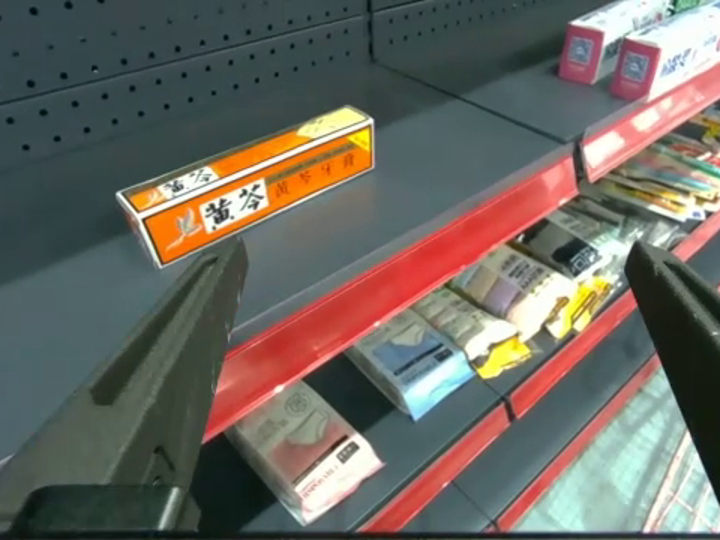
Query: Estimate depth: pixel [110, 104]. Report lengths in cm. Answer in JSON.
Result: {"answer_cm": 49.0}
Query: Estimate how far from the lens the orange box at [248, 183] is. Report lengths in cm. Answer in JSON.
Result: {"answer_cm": 34.9}
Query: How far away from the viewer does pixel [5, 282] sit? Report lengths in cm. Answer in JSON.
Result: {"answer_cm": 35.6}
